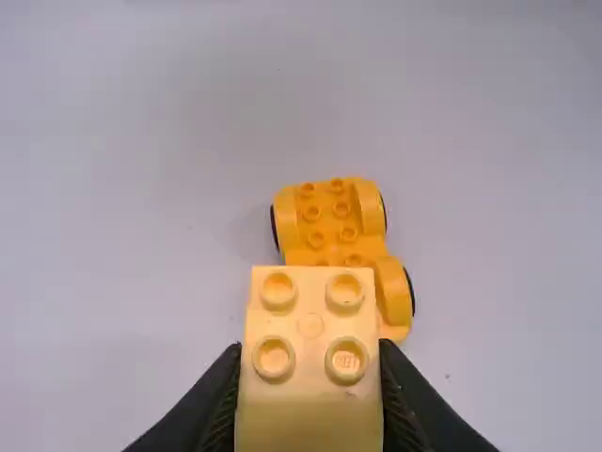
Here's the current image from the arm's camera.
[INFO] larger camera distance the surface at (537, 365) or the pale yellow block at pixel (310, 311): The surface at (537, 365).
[INFO] camera-to-surface at (165, 303) distance: 195 millimeters.
[INFO] the surface at (341, 432) or the surface at (135, 110) farther away: The surface at (135, 110).
[INFO] camera-nearest of the surface at (326, 96) and the surface at (193, 393): The surface at (193, 393).
[INFO] range to the surface at (171, 386): 172 millimeters.
[INFO] dist the pale yellow block at pixel (310, 311) to the surface at (135, 110): 262 millimeters.
